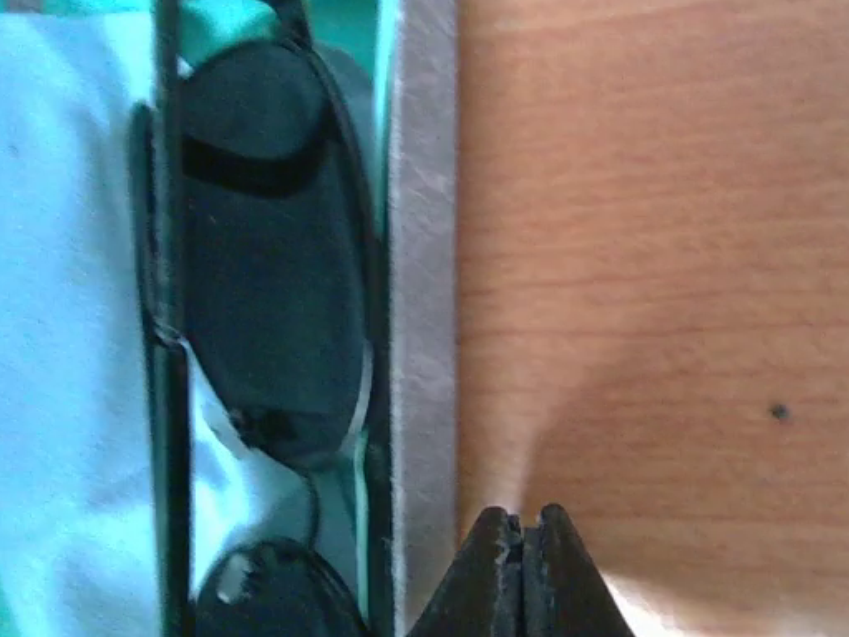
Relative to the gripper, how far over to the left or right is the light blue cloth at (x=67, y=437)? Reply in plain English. 7.3 cm left to line up with the light blue cloth.
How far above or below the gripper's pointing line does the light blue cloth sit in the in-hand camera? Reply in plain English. Jog 0.7 cm up.
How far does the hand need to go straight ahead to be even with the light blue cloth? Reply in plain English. 1.1 cm.
